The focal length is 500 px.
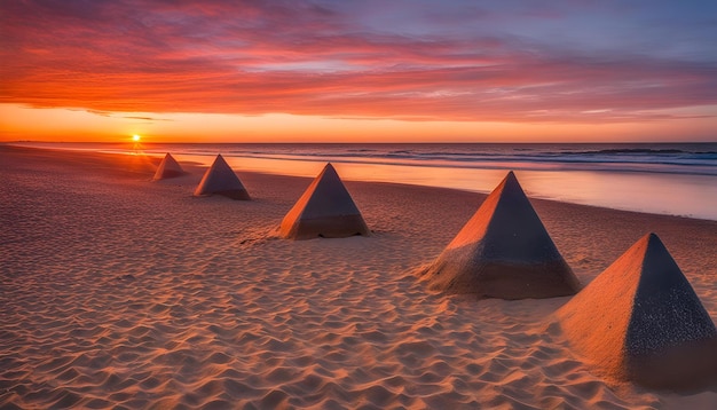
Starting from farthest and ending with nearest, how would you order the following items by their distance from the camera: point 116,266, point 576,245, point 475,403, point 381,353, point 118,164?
point 118,164 > point 576,245 > point 116,266 > point 381,353 > point 475,403

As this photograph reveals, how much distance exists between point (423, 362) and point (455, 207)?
11.8m

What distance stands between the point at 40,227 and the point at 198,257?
15.4 feet

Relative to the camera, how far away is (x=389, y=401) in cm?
386

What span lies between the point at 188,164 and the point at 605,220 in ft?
105

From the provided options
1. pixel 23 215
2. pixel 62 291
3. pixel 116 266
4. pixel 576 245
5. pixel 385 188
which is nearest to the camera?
pixel 62 291

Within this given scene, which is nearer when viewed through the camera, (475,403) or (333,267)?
(475,403)

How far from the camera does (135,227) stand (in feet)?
37.1

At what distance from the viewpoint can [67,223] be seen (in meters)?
11.4

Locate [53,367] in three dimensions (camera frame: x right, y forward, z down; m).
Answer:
(-2.65, 4.38, 1.41)

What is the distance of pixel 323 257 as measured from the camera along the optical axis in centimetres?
870

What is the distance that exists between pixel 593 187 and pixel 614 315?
70.2ft

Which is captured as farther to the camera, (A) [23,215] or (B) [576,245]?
(A) [23,215]

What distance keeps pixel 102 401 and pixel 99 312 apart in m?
2.28

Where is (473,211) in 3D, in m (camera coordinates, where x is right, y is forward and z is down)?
(3.54, 15.49, 0.19)

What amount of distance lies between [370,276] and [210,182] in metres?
10.5

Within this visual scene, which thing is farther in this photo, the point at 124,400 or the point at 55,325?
the point at 55,325

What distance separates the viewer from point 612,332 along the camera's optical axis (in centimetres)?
442

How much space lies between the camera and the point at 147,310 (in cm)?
590

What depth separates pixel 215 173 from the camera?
16625 millimetres

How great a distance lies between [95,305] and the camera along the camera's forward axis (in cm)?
606

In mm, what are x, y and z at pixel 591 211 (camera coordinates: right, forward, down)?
(7152, 15461, 193)

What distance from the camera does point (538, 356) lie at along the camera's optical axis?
15.2 feet
